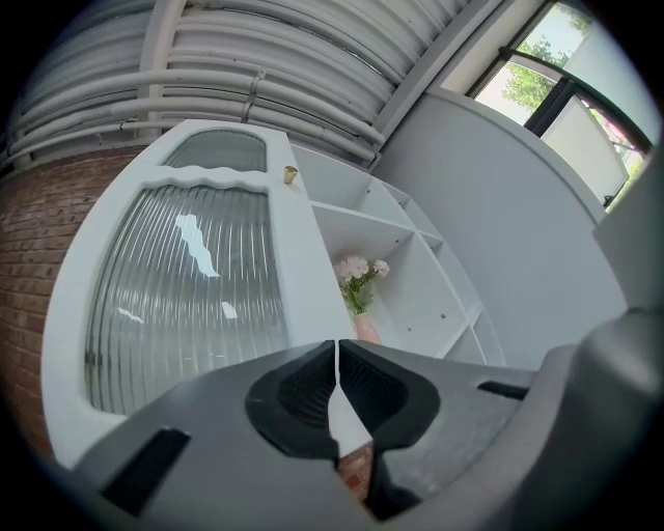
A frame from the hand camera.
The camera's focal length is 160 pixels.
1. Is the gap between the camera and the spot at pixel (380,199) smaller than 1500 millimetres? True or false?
True.
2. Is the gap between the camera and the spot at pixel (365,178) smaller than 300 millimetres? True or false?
False.
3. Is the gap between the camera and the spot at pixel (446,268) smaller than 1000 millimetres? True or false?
True.
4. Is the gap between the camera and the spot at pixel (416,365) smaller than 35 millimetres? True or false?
False.
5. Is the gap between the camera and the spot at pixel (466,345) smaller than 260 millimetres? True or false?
False.
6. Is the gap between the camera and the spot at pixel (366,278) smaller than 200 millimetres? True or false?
False.
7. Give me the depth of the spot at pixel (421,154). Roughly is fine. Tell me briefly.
973 millimetres from the camera.
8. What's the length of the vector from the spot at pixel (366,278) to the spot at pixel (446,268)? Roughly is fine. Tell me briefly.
Around 490 millimetres.
